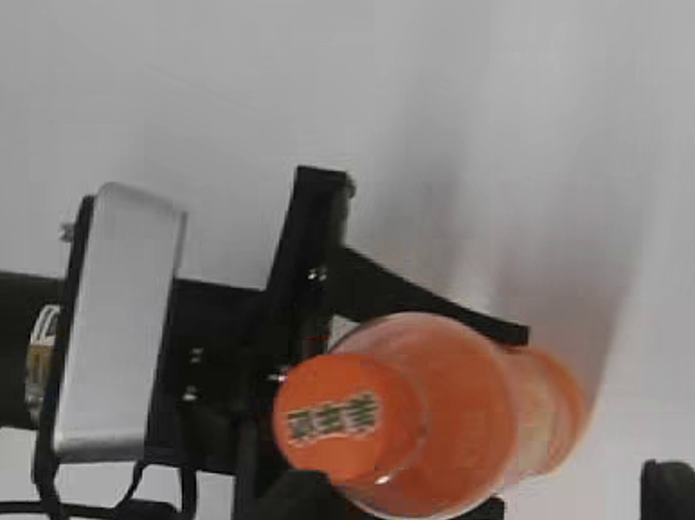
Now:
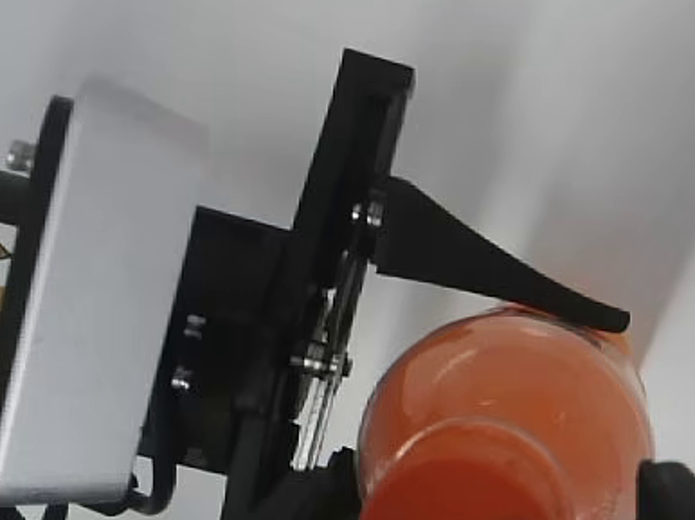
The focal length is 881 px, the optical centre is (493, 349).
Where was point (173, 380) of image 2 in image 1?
[185, 395]
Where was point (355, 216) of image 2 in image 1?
[311, 277]
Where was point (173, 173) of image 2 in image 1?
[160, 231]
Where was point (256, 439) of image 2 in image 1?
[250, 441]
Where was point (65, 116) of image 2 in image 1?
[92, 203]
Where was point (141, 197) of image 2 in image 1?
[140, 247]
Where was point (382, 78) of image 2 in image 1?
[325, 182]
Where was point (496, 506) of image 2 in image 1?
[347, 382]
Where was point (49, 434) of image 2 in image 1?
[90, 403]
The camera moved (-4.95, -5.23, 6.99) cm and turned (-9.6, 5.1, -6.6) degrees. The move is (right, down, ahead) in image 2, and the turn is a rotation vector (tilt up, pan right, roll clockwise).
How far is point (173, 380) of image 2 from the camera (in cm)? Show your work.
Match in image 1: (185, 395)
Lens distortion: small
Without the rotation = (185, 395) rotated by (9.6, -5.1, 6.6) degrees = (96, 204)
Shift in y = 204 - 380 = -176 px
Pixels from centre = 204 - 349 = -145 px
Depth = (focal length * move down - pixels from centre * move ahead) / shift = (881 * (-5.23) - (-145) * 6.99) / (-176) = (-4607.63 - (-1013.55)) / (-176) = -3594.08 / (-176) = 20.4 cm
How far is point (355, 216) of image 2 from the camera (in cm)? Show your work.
Match in image 1: (311, 277)
Lens distortion: small
Without the rotation = (311, 277) rotated by (9.6, -5.1, 6.6) degrees = (239, 95)
Shift in y = 95 - 216 = -121 px
Pixels from centre = 95 - 349 = -254 px
Depth = (focal length * move down - pixels from centre * move ahead) / shift = (881 * (-5.23) - (-254) * 6.99) / (-121) = (-4607.63 - (-1775.46)) / (-121) = -2832.17 / (-121) = 23.4 cm
